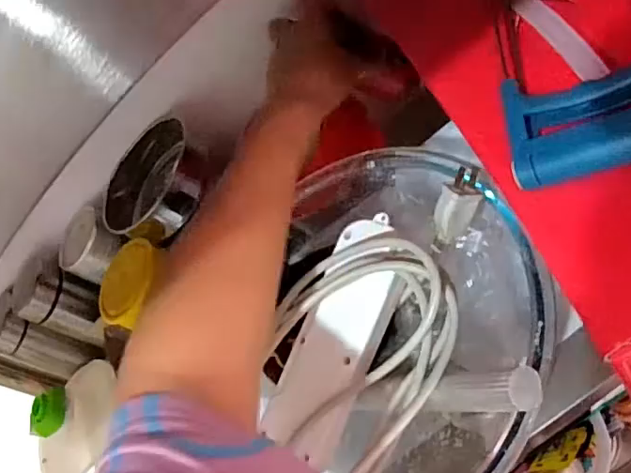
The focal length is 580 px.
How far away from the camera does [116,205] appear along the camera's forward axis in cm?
54.7

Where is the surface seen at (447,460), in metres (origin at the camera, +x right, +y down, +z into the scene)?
(0.101, 0.174, 0.416)

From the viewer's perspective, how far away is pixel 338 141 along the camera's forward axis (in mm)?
519

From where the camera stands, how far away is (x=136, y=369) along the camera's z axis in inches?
11.65

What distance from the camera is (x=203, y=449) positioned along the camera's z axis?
256 millimetres

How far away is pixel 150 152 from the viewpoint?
53.9 centimetres

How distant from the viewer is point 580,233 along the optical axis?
0.223 m

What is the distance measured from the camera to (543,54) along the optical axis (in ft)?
0.928

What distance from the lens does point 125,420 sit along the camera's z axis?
266 mm

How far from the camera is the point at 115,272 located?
0.515 m
